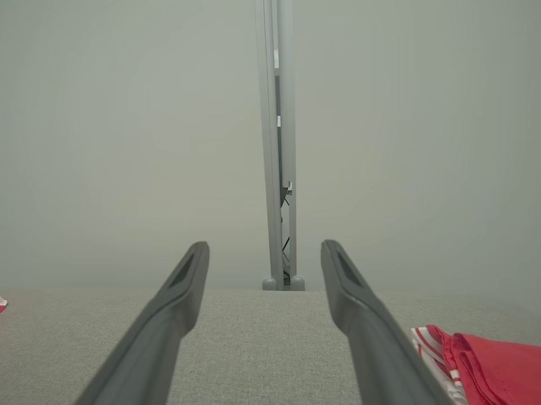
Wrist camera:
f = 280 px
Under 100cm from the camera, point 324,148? yes
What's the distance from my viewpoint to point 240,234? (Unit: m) 0.704m
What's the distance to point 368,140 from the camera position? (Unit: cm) 63.3cm
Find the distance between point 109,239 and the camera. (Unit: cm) 73.4cm
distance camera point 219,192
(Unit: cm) 68.4cm
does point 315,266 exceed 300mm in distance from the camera yes
